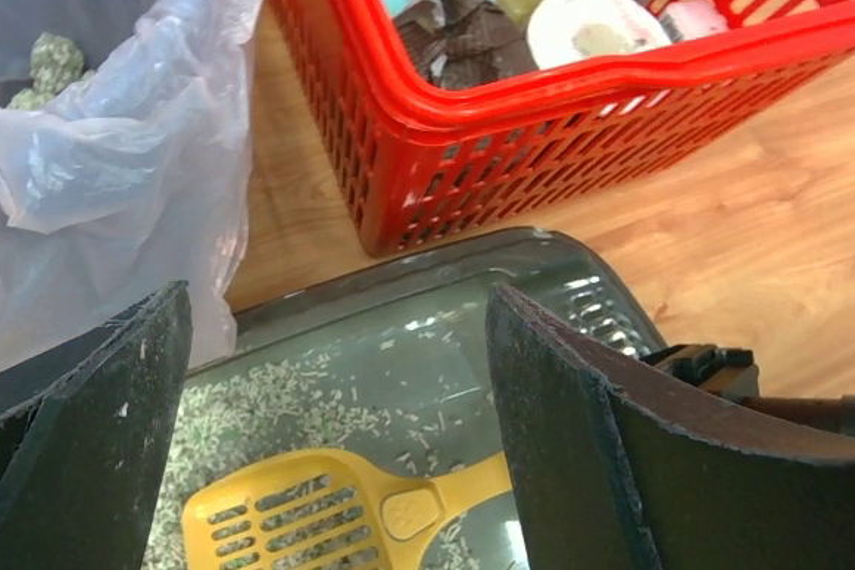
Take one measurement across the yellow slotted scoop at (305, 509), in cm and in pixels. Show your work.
Physical size ≈ 15.4 cm
Endpoints: (184, 509), (468, 509)
Apparent size = 468 − 184 = 284 px
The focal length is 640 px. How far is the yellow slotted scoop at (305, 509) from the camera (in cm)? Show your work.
Depth = focal length × physical size / apparent size = 640 × 15.4 / 284 = 34.7 cm
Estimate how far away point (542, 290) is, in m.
0.371
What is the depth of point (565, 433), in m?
0.098
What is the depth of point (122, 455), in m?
0.103
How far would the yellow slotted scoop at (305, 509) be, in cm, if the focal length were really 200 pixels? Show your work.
Depth = focal length × physical size / apparent size = 200 × 15.4 / 284 = 10.8 cm
